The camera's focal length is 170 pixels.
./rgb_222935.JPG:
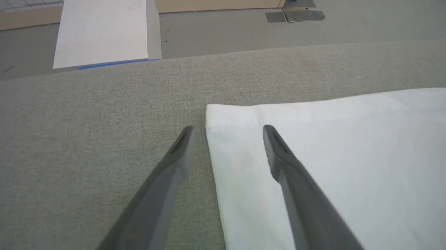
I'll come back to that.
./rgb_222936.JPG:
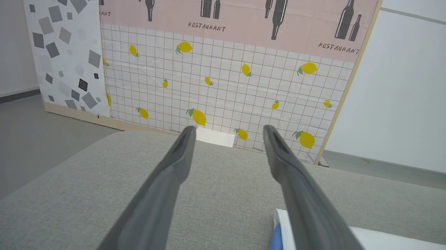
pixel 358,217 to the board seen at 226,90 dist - 72.2 cm.
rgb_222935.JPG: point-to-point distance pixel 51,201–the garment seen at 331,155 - 23.6 cm.
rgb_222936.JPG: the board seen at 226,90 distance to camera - 89.6 cm.
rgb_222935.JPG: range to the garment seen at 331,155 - 15.2 cm.
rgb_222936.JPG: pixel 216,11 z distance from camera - 77.0 cm.
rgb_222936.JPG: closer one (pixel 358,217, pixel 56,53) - Pixel 358,217.
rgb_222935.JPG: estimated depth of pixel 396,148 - 16.0 cm.
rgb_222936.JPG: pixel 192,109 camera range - 97.2 cm.
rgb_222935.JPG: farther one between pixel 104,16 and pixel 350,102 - Pixel 104,16.
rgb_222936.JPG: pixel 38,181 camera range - 27.5 cm.
